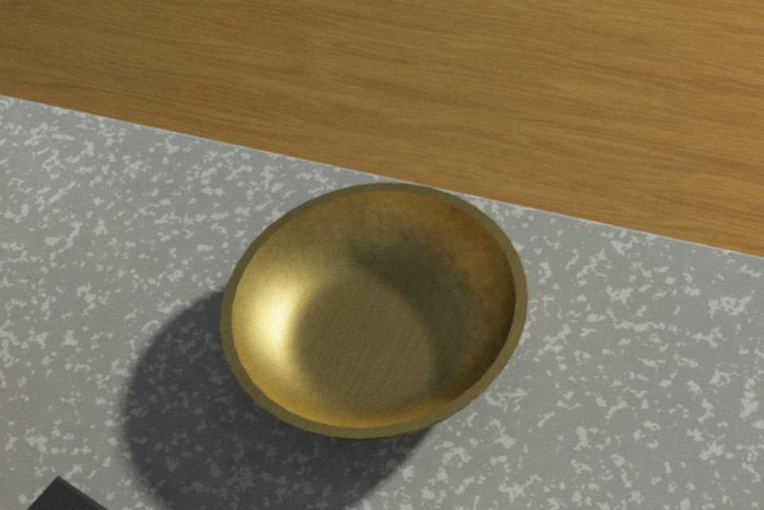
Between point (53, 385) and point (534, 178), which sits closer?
point (53, 385)

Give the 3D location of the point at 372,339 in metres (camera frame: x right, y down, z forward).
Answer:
(-0.003, 0.022, 0.384)

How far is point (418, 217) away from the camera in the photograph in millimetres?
395

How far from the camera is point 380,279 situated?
39.5 cm

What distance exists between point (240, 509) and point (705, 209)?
1108 millimetres

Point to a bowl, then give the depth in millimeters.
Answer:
(374, 311), 389 millimeters

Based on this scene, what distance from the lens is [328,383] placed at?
1.239 ft

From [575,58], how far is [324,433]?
4.087ft

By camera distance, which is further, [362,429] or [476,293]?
[476,293]

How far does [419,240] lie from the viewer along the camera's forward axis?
39.6cm

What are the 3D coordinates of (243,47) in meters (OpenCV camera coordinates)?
(-0.153, -0.230, 1.630)

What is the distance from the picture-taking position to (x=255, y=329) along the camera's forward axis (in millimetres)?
382

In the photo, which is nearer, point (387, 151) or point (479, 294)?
point (479, 294)

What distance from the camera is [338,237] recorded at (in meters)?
0.398

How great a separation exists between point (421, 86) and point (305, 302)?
1.182m

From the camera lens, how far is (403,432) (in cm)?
34.9

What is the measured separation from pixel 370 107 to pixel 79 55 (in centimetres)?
35.4

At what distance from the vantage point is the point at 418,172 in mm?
1487
